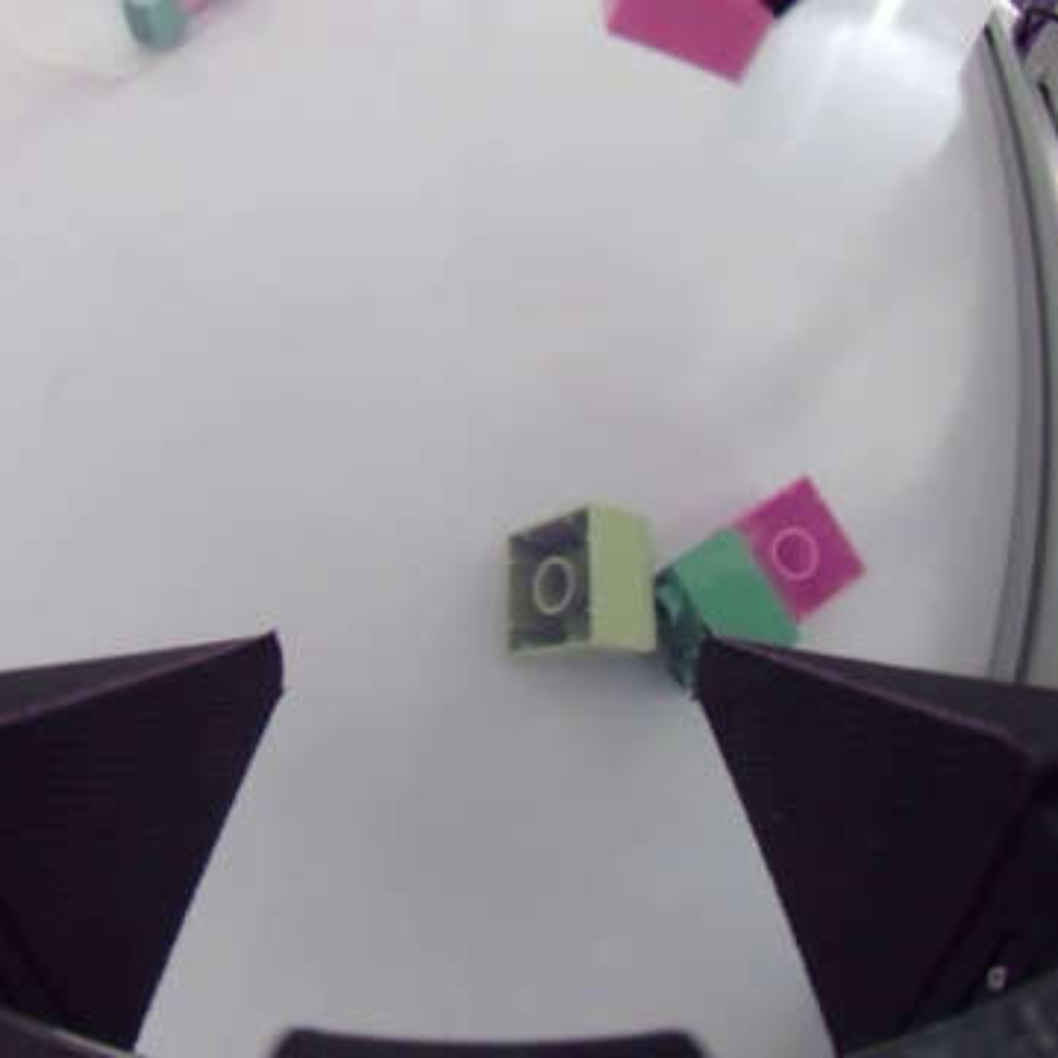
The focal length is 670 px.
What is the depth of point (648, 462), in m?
0.186
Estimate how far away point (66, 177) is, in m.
0.231
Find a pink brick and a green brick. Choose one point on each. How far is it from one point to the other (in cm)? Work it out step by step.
Pink brick: pixel (812, 568), depth ~ 15.4 cm
Green brick: pixel (583, 553), depth ~ 14.6 cm
Gap across the image ~ 6.2 cm
Depth gap = 15.4 - 14.6 = 0.8 cm
Total distance = sqrt(gap across the image**2 + depth gap**2) = sqrt(6.2**2 + 0.8**2) = 6.3 cm
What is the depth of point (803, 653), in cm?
8.1
